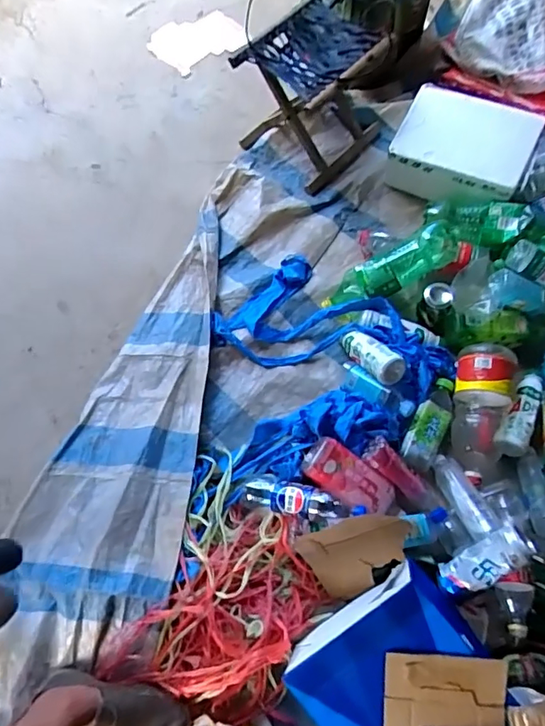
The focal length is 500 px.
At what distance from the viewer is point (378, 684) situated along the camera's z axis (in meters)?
0.851

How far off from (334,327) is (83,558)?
29.70 inches

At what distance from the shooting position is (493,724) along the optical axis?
2.760 feet

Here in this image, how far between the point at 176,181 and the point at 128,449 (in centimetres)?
87.1

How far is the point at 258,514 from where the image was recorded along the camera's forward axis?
1057 millimetres

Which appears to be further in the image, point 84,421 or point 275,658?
point 84,421

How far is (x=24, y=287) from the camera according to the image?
1395 millimetres

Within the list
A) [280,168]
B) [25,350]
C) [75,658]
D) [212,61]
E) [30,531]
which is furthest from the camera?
[212,61]

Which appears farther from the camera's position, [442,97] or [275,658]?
[442,97]

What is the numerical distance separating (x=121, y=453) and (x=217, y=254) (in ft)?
1.876

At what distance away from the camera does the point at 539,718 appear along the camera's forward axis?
2.450 ft

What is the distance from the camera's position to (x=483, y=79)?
1637 millimetres

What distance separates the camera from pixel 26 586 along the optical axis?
101.3 cm

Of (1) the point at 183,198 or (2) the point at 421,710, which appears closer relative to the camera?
(2) the point at 421,710

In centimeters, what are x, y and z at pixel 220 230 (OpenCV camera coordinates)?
(-14.2, -36.6, 140.1)

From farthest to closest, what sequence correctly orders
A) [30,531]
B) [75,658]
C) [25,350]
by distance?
1. [25,350]
2. [30,531]
3. [75,658]

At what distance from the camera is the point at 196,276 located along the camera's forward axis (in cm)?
131.6

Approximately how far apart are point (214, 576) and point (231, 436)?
0.305 metres

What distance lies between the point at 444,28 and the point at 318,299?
4.085ft

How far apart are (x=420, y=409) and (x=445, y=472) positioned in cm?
14.4

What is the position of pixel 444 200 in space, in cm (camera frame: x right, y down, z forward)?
(46.8, -44.1, 137.1)

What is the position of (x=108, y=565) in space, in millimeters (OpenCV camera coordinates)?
(-323, 400, 990)

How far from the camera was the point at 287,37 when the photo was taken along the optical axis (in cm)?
132.8
